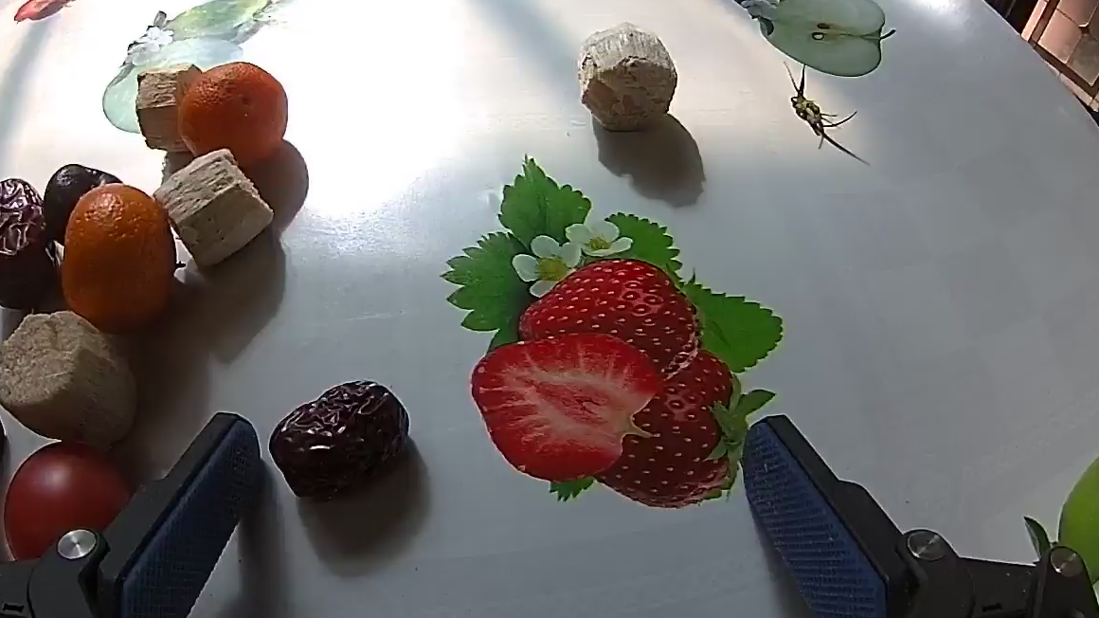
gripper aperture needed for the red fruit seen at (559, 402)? around 0.037 m
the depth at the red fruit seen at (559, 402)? around 0.117 m
